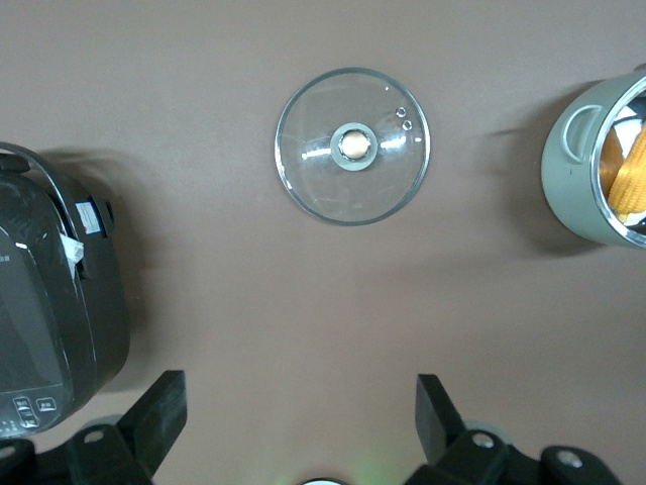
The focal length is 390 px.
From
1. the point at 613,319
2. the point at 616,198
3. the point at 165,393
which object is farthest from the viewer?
the point at 613,319

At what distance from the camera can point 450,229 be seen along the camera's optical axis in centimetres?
63.6

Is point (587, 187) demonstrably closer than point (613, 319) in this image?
Yes

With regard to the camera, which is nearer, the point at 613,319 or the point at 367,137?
the point at 367,137

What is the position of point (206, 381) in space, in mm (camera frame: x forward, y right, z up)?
(682, -210, -235)

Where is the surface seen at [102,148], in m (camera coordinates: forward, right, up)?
(0.615, -0.355, 0.157)

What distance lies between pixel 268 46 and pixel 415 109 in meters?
0.243

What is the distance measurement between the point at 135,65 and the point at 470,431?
67.4 centimetres

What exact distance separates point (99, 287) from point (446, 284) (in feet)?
1.743

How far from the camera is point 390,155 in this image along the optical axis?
616 mm

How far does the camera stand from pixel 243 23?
584 millimetres

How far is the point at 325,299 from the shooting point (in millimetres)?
656

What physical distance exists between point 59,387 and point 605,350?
0.839 meters

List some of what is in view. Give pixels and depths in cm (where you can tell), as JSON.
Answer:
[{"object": "corn", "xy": [632, 166]}, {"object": "lid", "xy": [312, 172], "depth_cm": 62.1}]

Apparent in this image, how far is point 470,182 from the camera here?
0.623 m

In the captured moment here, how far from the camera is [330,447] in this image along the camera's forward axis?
2.303ft

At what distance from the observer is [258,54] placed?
591mm

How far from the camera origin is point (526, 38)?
58.7 cm
